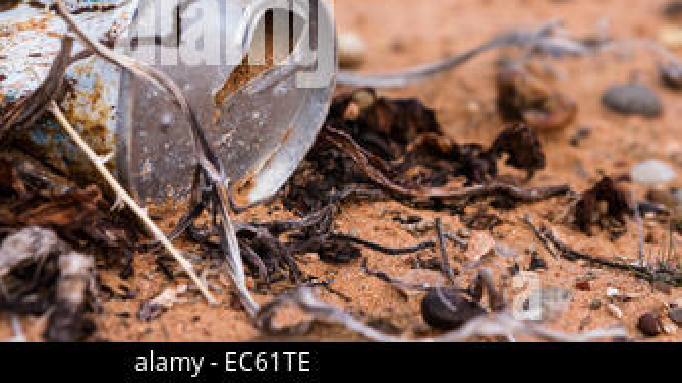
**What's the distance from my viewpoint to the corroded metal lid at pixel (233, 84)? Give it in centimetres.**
~28 centimetres

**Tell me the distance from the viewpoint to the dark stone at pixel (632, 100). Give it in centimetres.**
~38 centimetres

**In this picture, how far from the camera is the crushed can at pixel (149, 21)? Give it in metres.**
~0.26 metres

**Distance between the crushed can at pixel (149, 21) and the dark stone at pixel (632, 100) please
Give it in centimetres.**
~17 centimetres

